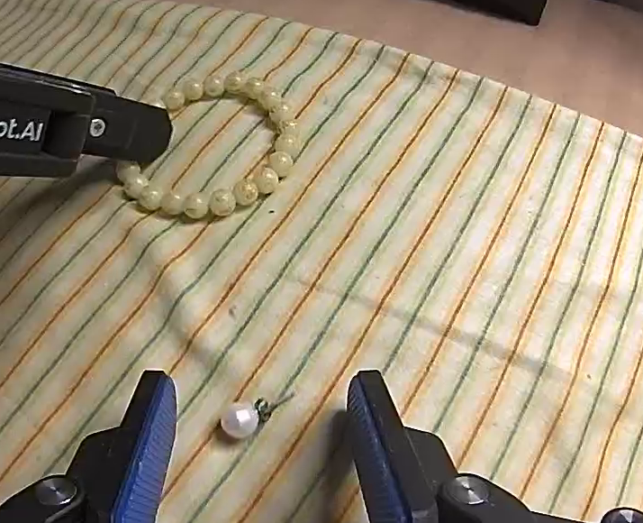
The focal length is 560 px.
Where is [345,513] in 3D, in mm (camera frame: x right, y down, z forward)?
(7, 58, 119)

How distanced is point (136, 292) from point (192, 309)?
1.7 centimetres

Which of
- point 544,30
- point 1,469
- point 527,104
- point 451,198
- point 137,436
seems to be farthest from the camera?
point 544,30

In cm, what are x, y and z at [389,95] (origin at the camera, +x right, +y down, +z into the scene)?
(2.4, -5.7, 18.5)

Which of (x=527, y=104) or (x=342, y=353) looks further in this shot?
(x=527, y=104)

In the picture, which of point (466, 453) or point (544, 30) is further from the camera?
point (544, 30)

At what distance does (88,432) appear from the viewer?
125mm

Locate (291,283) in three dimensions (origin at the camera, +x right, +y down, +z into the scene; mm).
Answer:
(-8, 6, 148)

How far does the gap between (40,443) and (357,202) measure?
111mm

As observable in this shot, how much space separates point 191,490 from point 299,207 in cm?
8.4

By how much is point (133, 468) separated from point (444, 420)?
7.8 centimetres

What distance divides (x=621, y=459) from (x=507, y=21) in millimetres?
183

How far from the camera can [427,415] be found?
0.430 feet

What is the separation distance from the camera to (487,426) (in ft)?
0.42

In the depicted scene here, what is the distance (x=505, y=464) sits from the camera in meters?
0.12

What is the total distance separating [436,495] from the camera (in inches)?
3.14

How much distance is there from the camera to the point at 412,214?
160mm

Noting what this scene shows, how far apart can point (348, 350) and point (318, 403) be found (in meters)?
0.02

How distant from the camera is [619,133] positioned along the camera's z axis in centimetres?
17.8

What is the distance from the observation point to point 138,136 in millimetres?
155

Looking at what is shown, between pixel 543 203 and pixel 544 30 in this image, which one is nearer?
pixel 543 203

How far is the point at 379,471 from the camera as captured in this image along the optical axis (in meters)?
0.09

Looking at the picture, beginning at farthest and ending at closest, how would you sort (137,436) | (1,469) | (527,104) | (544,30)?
(544,30) → (527,104) → (1,469) → (137,436)
